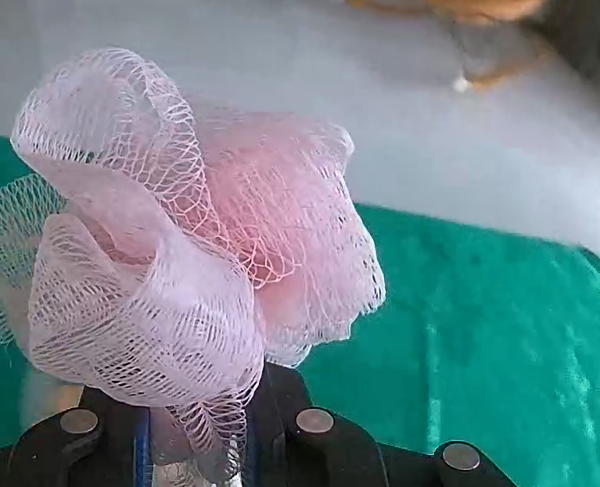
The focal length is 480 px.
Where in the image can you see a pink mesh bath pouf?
[188, 234]

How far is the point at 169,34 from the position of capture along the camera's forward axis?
1.629 metres

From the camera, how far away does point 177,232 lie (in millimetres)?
80

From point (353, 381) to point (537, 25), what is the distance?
101.62 inches

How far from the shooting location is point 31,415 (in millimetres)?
268

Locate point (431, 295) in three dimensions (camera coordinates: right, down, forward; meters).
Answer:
(0.112, 0.044, 0.397)

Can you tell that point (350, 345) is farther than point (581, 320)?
No

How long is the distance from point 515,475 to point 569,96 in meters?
2.065

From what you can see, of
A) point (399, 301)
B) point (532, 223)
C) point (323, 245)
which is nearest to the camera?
point (323, 245)

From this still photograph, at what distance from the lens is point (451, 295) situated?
0.400m

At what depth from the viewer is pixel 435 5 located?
1.431 m

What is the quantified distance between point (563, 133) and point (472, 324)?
1.655 m

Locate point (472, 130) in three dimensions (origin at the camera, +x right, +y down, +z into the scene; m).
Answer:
(0.605, -0.369, 1.562)

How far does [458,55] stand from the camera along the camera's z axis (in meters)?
1.862

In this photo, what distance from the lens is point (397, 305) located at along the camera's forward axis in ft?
1.264

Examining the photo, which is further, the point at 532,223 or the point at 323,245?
the point at 532,223

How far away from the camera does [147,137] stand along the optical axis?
0.081 m

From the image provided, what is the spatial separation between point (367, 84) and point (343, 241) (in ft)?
5.347
